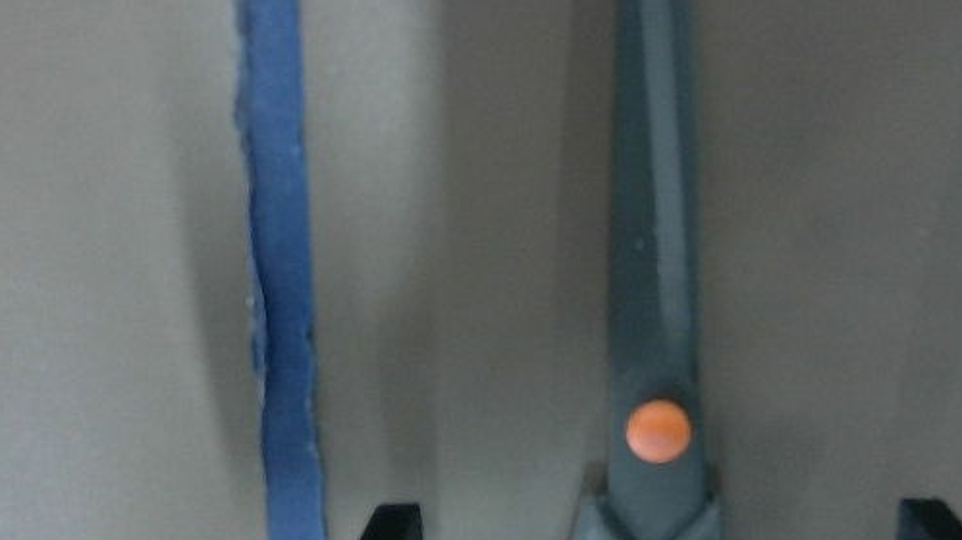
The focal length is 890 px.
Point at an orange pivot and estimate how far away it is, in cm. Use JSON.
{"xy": [660, 427], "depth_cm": 14.1}
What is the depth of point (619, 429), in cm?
14.4
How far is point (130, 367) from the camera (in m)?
0.138
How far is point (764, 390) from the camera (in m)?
0.146
